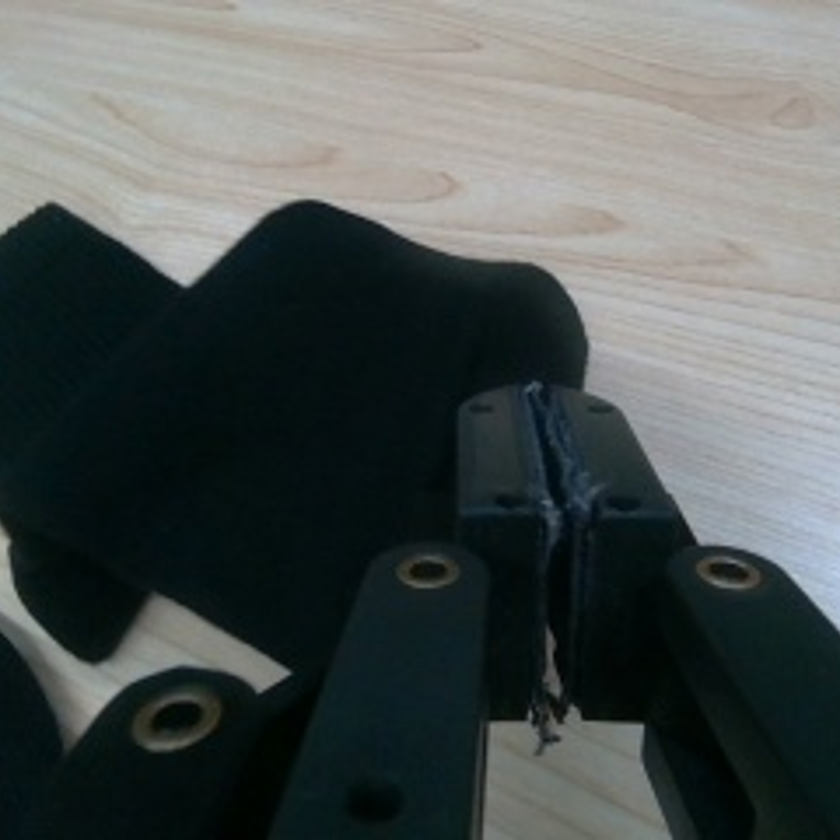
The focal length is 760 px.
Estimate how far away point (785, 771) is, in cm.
4.9
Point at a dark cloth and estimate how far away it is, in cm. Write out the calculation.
Pixel: (239, 463)
Edge pixels: (14, 563), (425, 248)
Span in the image = √((425 - 14)² + (563 - 248)²) = 518 px
Physical span ≈ 12.8 cm
Depth = focal length · physical span / span in the image = 760 · 12.8 / 518 = 18.8 cm
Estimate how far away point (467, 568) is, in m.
0.07
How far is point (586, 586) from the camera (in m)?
0.08
